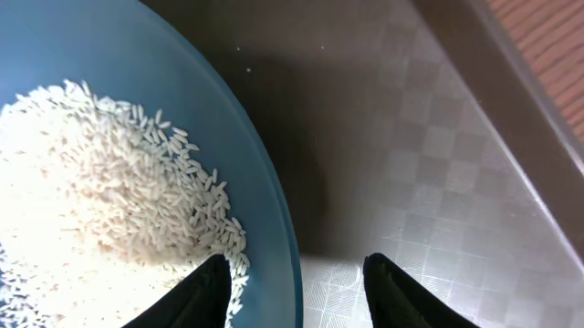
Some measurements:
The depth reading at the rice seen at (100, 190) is 127 millimetres.
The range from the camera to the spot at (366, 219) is 126 millimetres.
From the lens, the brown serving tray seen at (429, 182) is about 123 millimetres away.
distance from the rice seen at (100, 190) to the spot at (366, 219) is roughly 115 millimetres
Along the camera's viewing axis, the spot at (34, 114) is 131 millimetres out.
